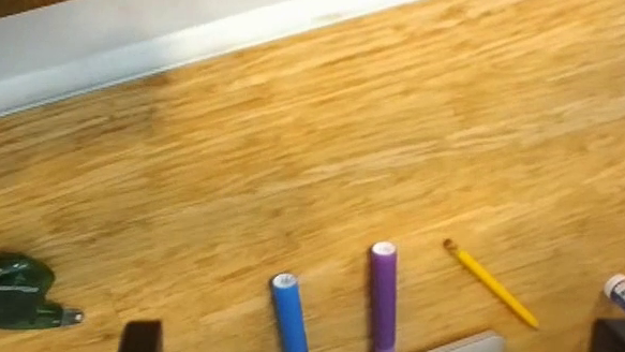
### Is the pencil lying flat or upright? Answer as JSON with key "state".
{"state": "lying flat"}

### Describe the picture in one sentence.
A yellow pencil, a purple and a blue marker, a dark green object and a few partly visible items lie on a wood-grain surface with a white strip along the top.

### Estimate how far from the lens the point at [173, 11] is.
0.513 m.

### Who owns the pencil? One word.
Unknown

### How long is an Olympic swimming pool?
50 metres

### Camera-to-point at [435, 306] range?
0.624 m.

### Which one is less deep in the scene, the blue marker at [292, 332] or the point at [33, 310]?
The point at [33, 310].

### Checking: how far is the purple marker at [383, 304] from my camera right now?
0.593 m.

